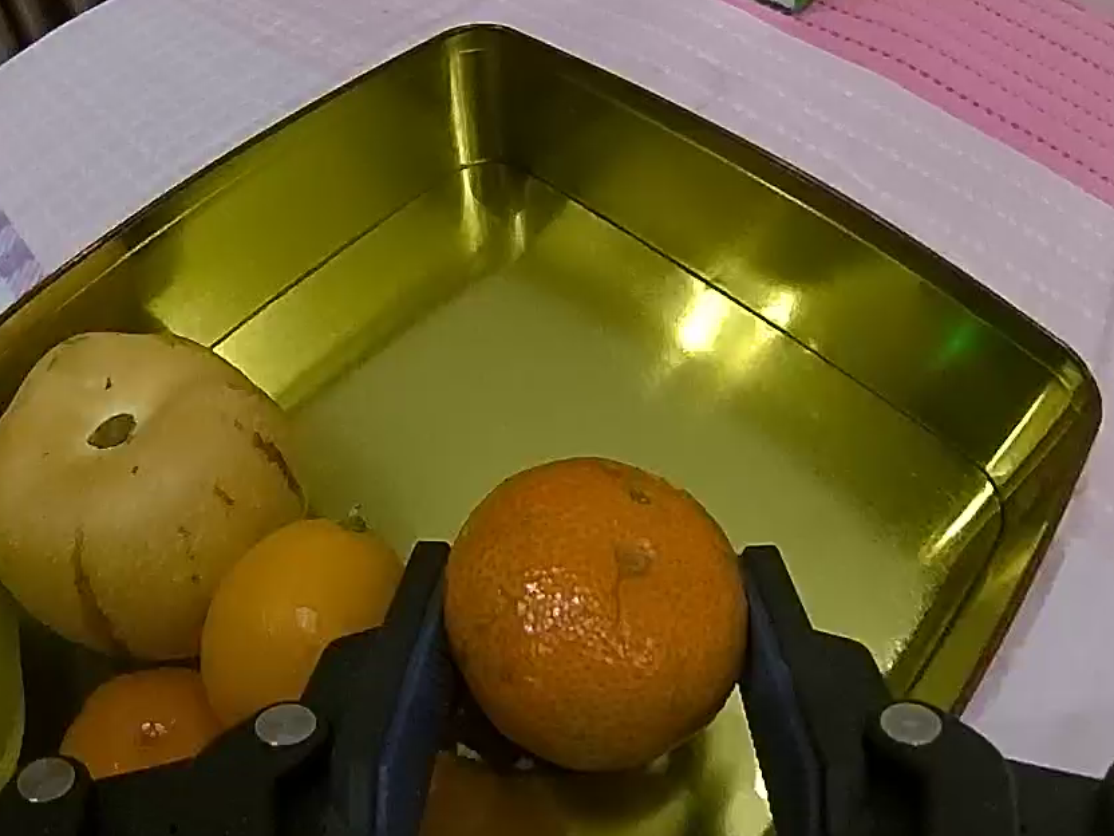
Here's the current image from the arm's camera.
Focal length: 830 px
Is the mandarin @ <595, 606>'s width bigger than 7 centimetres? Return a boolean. False
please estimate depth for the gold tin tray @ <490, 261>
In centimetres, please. Roughly 21.1 centimetres
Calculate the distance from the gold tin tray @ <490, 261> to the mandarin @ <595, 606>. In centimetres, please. Roughly 13.3 centimetres
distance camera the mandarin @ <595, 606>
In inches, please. Roughly 3.6 inches
